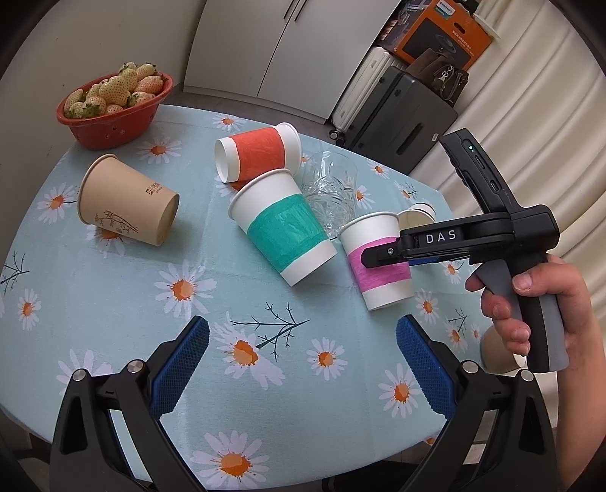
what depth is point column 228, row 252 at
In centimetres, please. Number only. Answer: 22.1
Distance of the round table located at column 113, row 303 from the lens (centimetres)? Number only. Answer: 14.7
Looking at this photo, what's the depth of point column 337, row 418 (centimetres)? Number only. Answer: 17.3
